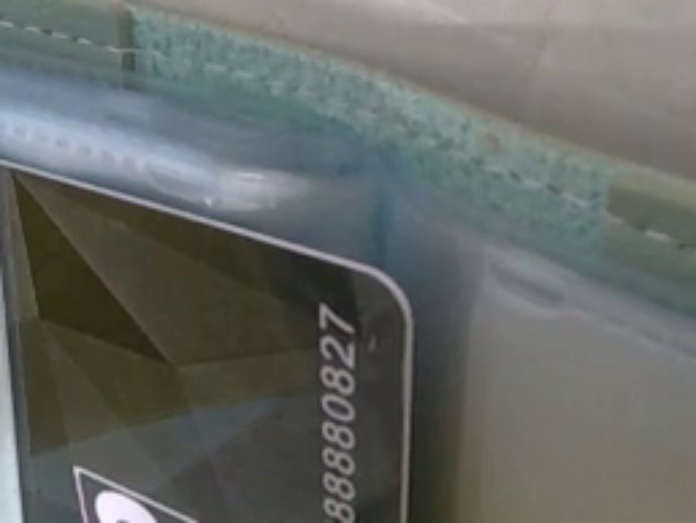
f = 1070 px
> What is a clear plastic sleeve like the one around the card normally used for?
It is normally used to hold and protect a card while keeping it visible.
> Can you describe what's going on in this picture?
This is a close-up of a dark card with a geometric pattern and light printed digits, sitting behind clear, shiny plastic. A pale green, stitched fabric-like edge runs along the top of the plastic, with a plain greyish surface beyond it.
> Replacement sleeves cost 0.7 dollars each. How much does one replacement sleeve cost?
0.7 dollars
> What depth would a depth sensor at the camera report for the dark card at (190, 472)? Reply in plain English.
Maybe 0.087 m.
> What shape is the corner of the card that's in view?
Rounded
